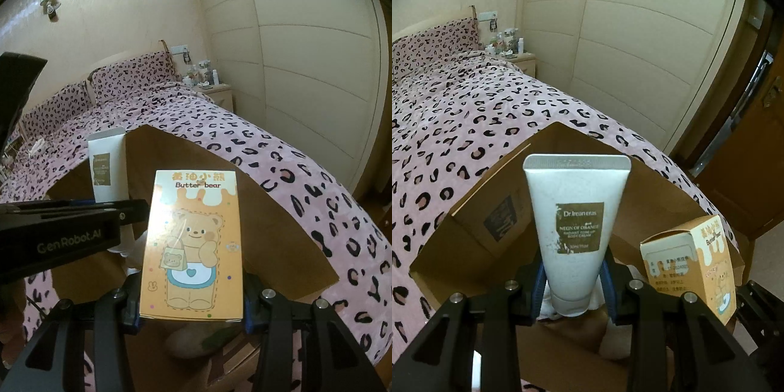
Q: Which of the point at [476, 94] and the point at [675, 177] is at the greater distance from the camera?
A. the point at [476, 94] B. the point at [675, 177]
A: A. the point at [476, 94]
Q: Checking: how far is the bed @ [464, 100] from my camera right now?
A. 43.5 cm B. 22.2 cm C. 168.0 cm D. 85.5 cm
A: A. 43.5 cm
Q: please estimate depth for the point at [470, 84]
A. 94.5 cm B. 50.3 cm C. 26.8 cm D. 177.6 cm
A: B. 50.3 cm
